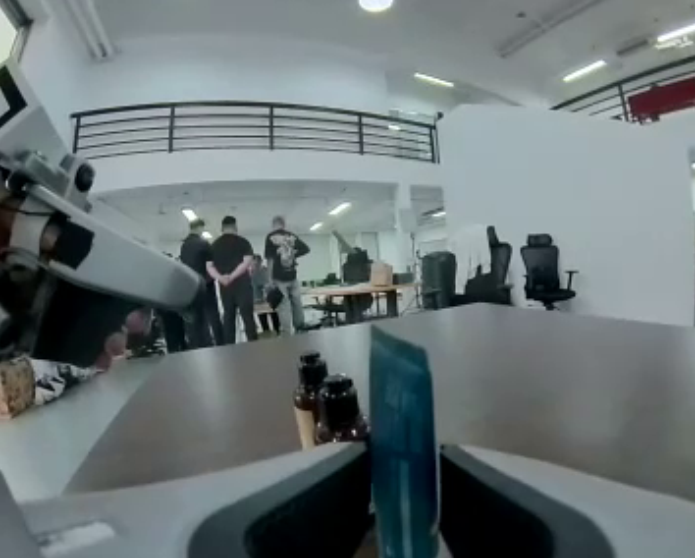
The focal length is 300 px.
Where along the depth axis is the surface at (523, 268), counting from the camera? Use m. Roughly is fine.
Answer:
Depth: 3.54 m.
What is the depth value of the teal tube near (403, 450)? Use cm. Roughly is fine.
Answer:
The teal tube near (403, 450) sits about 9 cm away.
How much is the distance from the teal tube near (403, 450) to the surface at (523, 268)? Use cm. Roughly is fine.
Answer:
approx 418 cm
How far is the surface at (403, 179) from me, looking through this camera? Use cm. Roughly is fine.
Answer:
It's 501 cm away.
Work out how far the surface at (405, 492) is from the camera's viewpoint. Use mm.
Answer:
Roughly 83 mm.
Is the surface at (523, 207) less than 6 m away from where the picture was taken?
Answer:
Yes.
